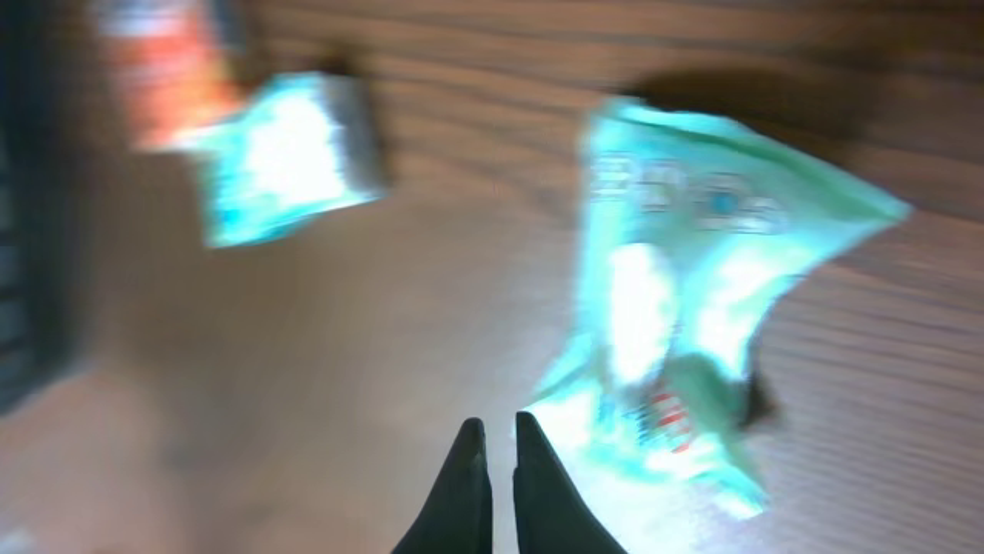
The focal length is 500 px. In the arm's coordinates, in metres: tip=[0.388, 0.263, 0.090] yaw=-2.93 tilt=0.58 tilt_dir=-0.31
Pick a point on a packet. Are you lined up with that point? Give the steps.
Packet: at (694, 293)
Spot straight below the gripper: (591, 364)
Offset right in the picture ≈ 0.027 m
Offset up in the picture ≈ 0.024 m
Picture right, in the arm's axes = (cos(yaw), sin(yaw)) = (cos(-2.93), sin(-2.93)) = (-0.978, -0.210)
Picture up, in the arm's axes = (-sin(yaw), cos(yaw)) = (0.210, -0.978)
Move = offset right · picture right + offset up · picture up = 0.027 · (-0.978, -0.210) + 0.024 · (0.210, -0.978) = (-0.021, -0.029) m
New position = tip + move = (0.388, 0.263) + (-0.021, -0.029) = (0.367, 0.234) m
Length of the move = √((-0.021)² + (-0.029)²) = 0.036 m
Lined up (within 0.02 m)? 0.036 ≥ 0.02, so no
